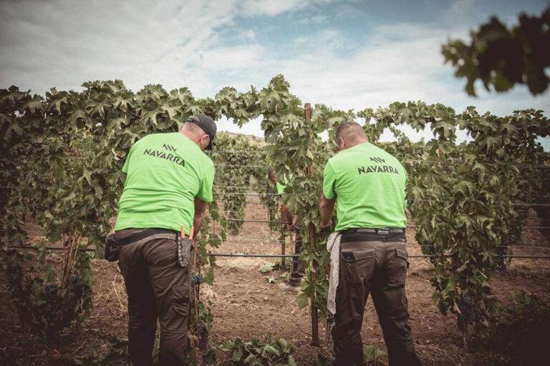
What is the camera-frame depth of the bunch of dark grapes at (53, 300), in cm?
313.3
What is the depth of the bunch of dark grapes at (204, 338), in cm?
303.0
